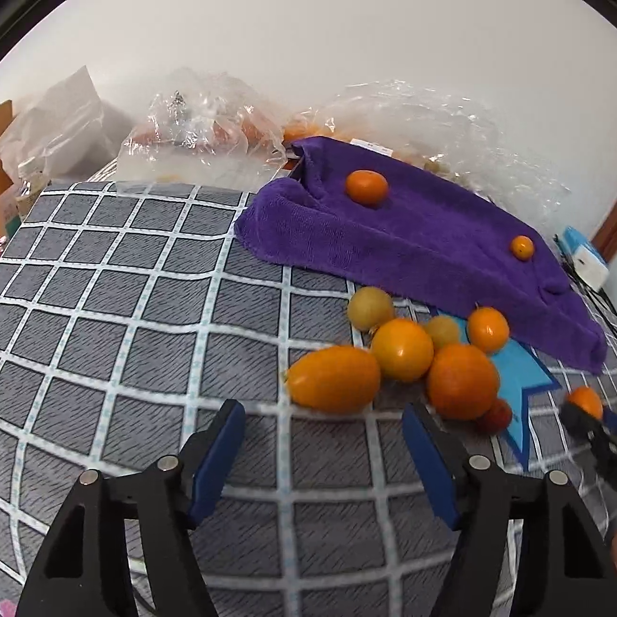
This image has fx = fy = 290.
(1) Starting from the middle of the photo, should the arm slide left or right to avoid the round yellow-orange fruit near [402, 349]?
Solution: Left
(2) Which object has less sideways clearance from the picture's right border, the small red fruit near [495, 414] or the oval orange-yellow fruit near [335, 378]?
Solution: The small red fruit
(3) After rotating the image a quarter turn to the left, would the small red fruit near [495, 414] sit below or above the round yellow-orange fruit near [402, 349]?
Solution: Above
